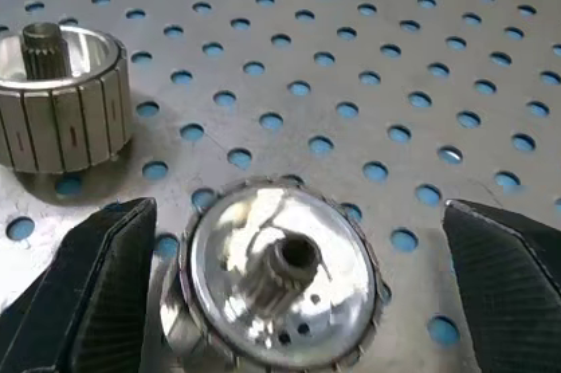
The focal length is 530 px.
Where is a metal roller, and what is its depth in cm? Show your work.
Location: (47, 89)
Endpoints: (40, 22), (54, 172)
Span in the image = √((54 - 40)² + (172 - 22)²) = 151 px
Actual span ≈ 3.3 cm
Distance = focal length · actual span / span in the image = 530 · 3.3 / 151 = 11.6 cm
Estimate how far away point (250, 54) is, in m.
0.160
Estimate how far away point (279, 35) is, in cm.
16.6
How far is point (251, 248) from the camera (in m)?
0.088
